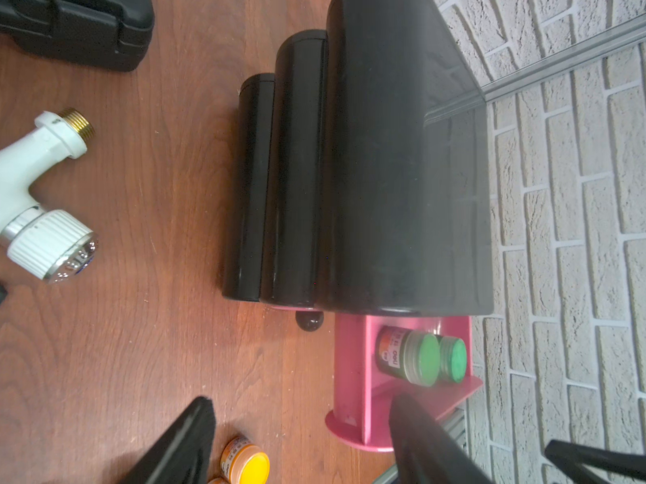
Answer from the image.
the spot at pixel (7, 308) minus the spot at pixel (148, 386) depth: -0.052 metres.
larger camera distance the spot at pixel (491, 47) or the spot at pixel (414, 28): The spot at pixel (491, 47).
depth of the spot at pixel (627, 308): 0.517 metres.
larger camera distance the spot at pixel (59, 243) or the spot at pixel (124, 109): The spot at pixel (124, 109).
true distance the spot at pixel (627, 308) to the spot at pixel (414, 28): 0.643 metres.
